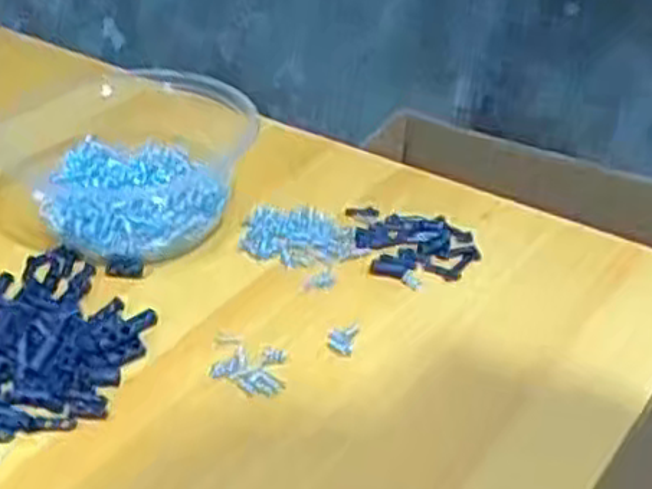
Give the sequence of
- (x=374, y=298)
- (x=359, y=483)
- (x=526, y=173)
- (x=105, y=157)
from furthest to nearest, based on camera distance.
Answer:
(x=526, y=173)
(x=105, y=157)
(x=374, y=298)
(x=359, y=483)

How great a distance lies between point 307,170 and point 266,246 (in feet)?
0.398

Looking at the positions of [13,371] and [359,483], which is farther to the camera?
[13,371]

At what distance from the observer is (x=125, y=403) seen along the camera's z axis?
1.407 feet

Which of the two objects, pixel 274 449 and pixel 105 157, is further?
pixel 105 157

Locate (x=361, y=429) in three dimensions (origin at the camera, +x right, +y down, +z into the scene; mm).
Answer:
(15, 79, 419)

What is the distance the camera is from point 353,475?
0.399m

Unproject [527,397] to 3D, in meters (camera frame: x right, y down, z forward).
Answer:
(0.089, 0.068, 0.430)

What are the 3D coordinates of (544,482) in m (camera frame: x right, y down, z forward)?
(0.089, 0.096, 0.394)

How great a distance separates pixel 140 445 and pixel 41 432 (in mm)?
42

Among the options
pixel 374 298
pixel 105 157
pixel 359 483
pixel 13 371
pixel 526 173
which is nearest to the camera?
pixel 359 483

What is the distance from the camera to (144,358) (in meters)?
0.449

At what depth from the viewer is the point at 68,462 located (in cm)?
40.4

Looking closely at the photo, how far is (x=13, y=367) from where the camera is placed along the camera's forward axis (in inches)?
17.22

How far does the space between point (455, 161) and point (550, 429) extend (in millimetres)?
670

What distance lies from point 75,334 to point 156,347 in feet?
0.122

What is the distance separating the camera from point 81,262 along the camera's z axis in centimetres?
50.7

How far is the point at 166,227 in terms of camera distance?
50.9 centimetres

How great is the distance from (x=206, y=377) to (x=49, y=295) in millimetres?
102

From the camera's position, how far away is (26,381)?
0.430 m

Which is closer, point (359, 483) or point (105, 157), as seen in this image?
point (359, 483)

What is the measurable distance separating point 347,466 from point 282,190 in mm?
279

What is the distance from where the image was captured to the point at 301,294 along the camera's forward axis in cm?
49.6
